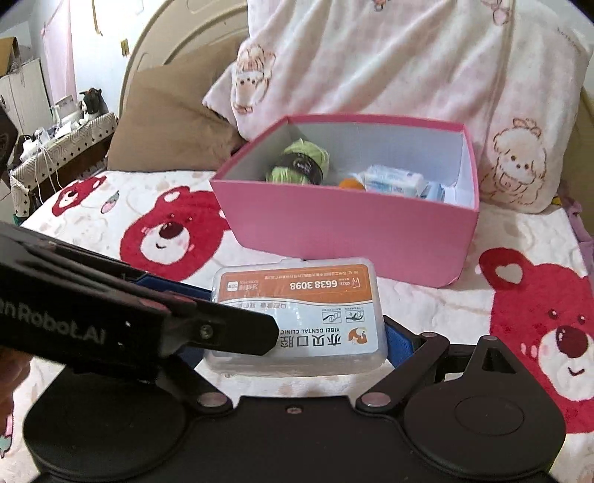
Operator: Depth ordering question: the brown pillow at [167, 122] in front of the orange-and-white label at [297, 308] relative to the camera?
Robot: no
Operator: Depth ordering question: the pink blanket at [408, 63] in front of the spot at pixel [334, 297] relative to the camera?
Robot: no
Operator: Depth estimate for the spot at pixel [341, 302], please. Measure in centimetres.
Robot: 12.2 centimetres
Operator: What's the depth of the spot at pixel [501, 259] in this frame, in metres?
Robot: 0.263 metres
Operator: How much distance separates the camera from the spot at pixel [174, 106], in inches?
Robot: 21.4 inches
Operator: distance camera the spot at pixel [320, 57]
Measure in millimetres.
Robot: 363 millimetres
